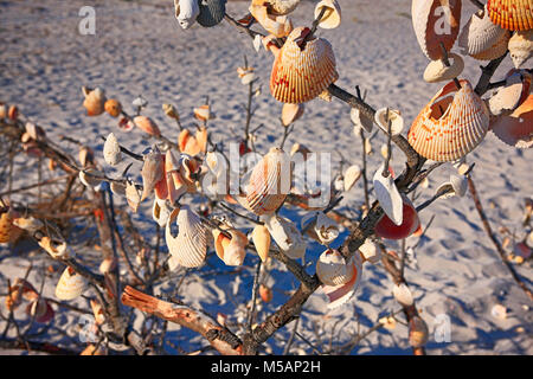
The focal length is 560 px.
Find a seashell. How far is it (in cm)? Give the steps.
Location: (450, 123)
Opposite edges: (418, 153), (479, 96)
Size in pixels = √((479 − 418)² + (153 − 96)²) = 83 px
Real size ≈ 8.0 cm
Distance = focal length × real size ÷ size in pixels = 560 × 8.0 ÷ 83 = 54.0 cm
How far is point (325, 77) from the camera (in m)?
0.56
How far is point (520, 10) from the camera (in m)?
0.47
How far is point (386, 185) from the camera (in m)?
0.56
